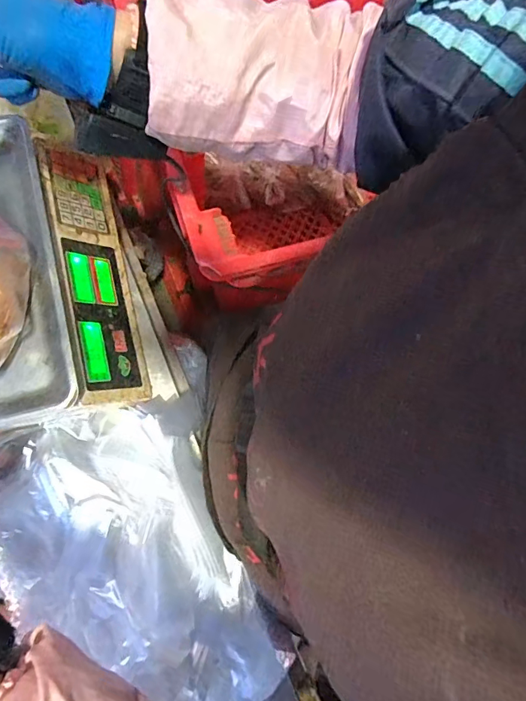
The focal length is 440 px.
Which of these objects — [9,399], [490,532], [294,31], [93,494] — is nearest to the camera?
[490,532]

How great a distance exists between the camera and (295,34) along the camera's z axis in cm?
28.0

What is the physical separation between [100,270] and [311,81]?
0.313 metres

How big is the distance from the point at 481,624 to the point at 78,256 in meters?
0.460

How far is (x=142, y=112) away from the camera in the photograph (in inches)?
11.80

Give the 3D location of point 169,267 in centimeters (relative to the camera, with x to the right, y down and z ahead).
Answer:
(-25.0, -21.8, 108.2)

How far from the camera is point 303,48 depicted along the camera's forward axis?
0.283 metres

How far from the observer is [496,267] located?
18.3cm

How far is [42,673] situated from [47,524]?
0.775 feet

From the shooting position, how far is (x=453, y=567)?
0.179m

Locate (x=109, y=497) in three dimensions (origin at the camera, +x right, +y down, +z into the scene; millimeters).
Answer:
(-166, 152, 449)

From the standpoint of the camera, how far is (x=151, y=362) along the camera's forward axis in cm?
52.6

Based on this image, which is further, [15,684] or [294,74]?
[294,74]

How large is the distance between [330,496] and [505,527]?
0.068 metres

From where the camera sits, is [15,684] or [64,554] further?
[64,554]

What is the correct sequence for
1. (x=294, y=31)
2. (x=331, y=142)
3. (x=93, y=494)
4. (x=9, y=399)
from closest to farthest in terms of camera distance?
(x=294, y=31) → (x=331, y=142) → (x=9, y=399) → (x=93, y=494)

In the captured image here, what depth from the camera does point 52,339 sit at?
402 mm

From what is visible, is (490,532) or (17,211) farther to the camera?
(17,211)

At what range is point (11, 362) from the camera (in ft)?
1.305

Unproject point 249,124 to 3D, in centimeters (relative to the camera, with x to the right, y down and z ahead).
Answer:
(-1.3, -16.4, 30.6)

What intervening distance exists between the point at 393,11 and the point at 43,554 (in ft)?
1.655

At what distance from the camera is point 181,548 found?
43.8 cm

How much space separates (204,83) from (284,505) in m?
0.260
